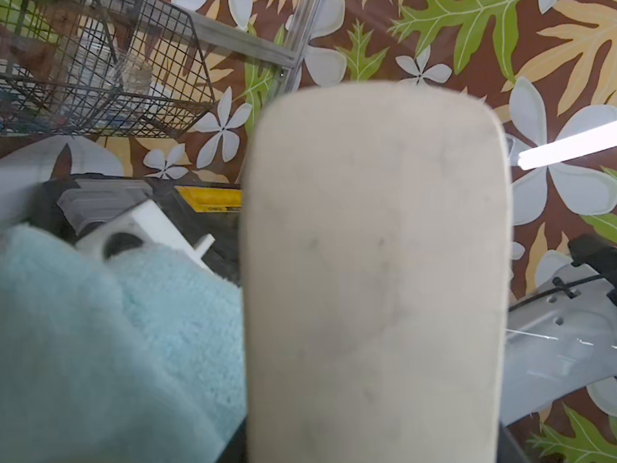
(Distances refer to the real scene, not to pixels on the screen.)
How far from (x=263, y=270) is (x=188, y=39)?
644mm

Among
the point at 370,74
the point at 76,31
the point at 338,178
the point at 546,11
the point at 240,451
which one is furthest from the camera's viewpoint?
the point at 370,74

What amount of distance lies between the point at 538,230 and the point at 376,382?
27.77 inches

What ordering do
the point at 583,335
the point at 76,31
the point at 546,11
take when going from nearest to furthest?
the point at 583,335 → the point at 76,31 → the point at 546,11

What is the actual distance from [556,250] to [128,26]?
26.81 inches

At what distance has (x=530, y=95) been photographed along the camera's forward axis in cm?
63.4

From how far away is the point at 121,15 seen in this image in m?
0.54

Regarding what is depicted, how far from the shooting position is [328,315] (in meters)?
0.06

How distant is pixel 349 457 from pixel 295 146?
43mm

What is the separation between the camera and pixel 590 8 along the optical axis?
567 millimetres

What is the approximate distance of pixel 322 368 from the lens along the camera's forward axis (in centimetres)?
6.6

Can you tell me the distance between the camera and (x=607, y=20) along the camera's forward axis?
55.9 cm

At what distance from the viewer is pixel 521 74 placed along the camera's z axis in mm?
635

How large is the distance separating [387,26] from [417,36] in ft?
0.20

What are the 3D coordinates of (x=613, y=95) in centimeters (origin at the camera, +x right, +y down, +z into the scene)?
(45.8, -18.9, 57.4)

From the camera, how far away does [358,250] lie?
6.2 centimetres

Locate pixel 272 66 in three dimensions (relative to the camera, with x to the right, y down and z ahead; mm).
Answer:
(-64, -296, 821)

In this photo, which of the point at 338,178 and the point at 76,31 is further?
the point at 76,31

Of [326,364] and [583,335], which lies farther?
[583,335]

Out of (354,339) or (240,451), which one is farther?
(240,451)

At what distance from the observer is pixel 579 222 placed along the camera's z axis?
63.2 centimetres

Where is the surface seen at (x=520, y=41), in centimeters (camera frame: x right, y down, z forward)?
(34.0, -28.5, 62.7)

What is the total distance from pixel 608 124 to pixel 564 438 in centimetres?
48.8
